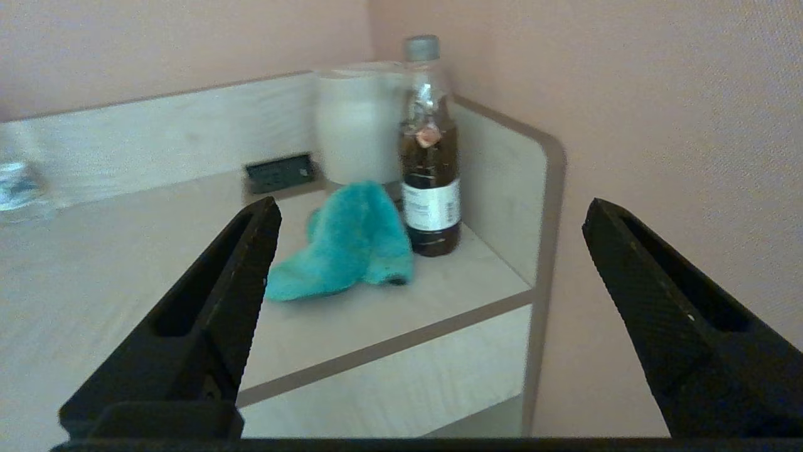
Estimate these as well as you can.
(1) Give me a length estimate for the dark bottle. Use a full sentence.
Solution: Physically, the dark bottle is about 23.0 cm in length.
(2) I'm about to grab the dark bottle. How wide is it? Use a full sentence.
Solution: The width of the dark bottle is 5.6 cm.
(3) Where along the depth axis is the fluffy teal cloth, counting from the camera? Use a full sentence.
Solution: From where the picture was taken, the fluffy teal cloth is about 42.9 cm away.
